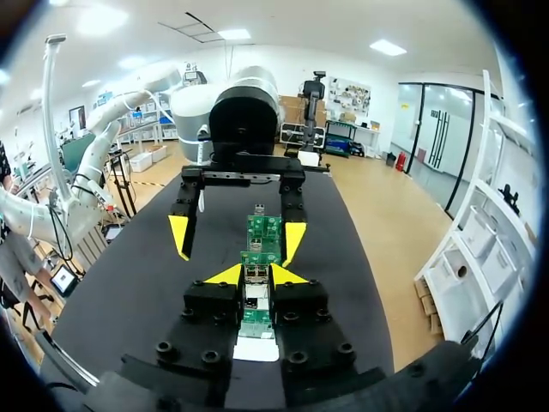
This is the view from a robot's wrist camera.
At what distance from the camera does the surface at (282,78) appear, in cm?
329.6cm
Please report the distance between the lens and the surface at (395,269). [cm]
115.1cm
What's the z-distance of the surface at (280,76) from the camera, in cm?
328.6cm
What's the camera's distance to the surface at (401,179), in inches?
110.7in
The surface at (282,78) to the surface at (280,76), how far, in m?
0.070m
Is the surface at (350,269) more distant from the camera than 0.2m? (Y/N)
Y
